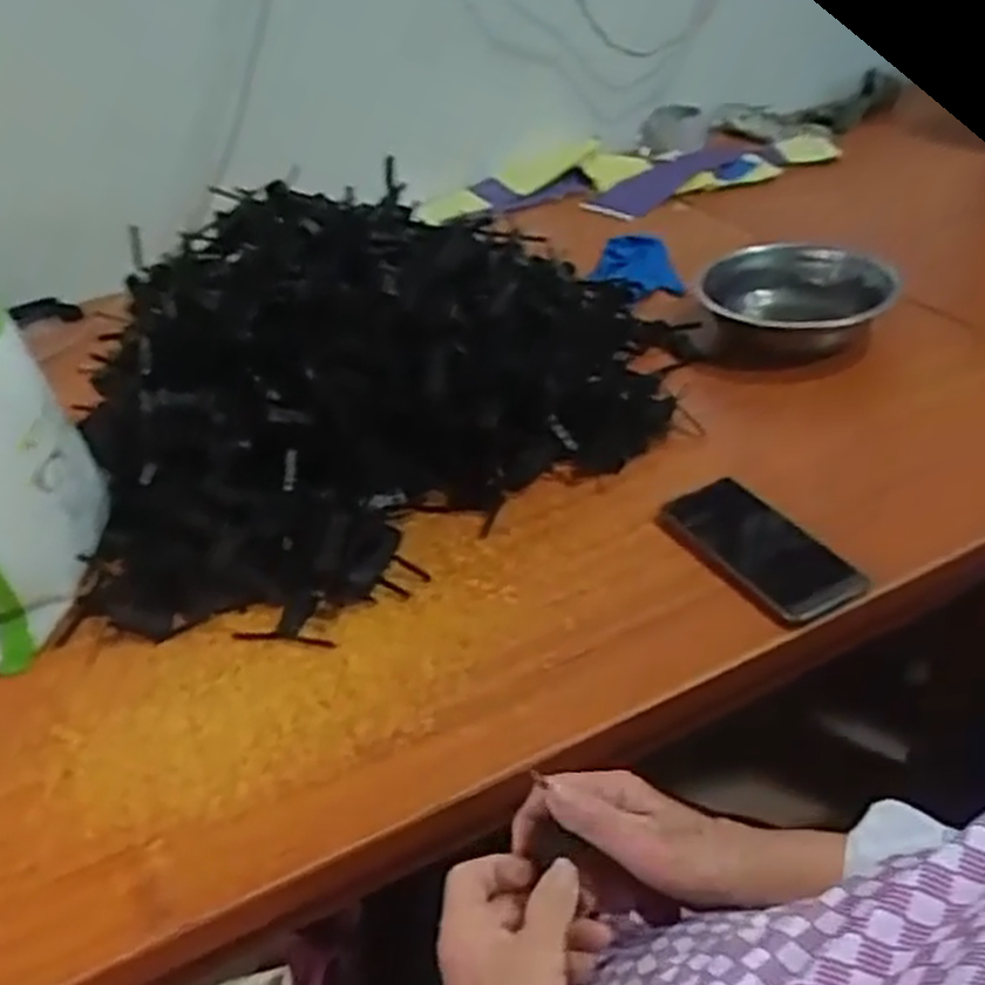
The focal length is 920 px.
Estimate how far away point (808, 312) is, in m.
0.953
